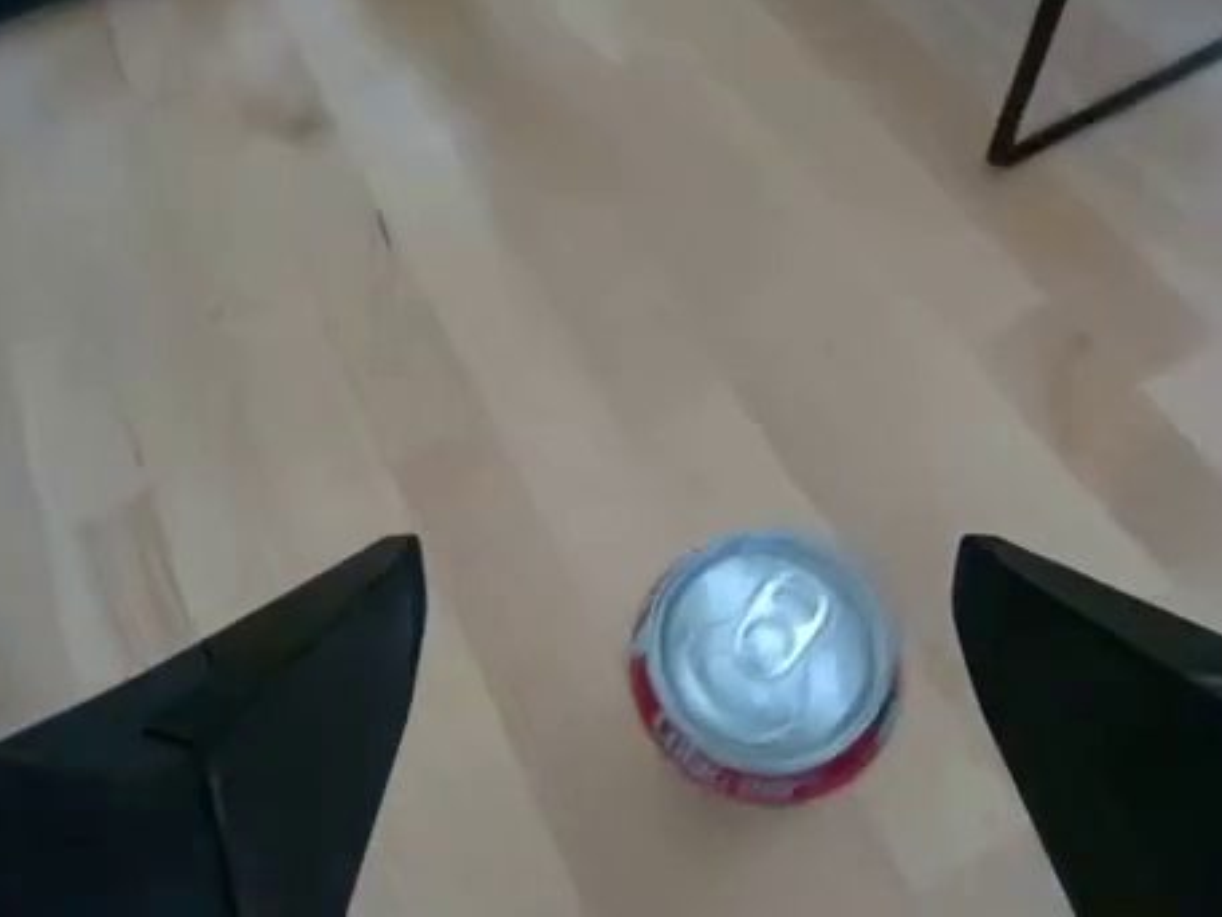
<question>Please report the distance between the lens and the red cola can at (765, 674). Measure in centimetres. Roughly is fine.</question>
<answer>Close to 19 centimetres.</answer>
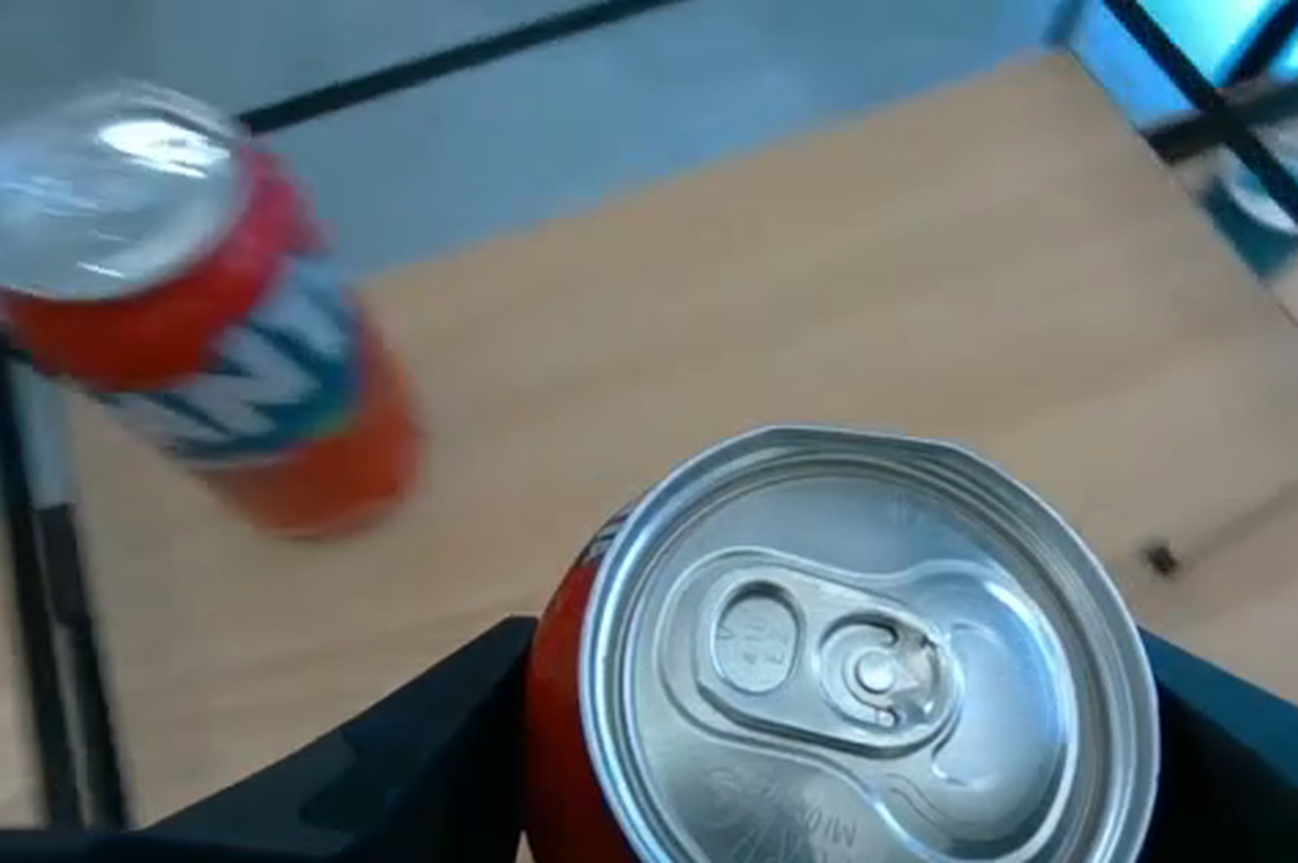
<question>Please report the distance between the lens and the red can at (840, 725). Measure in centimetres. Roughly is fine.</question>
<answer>Close to 8 centimetres.</answer>
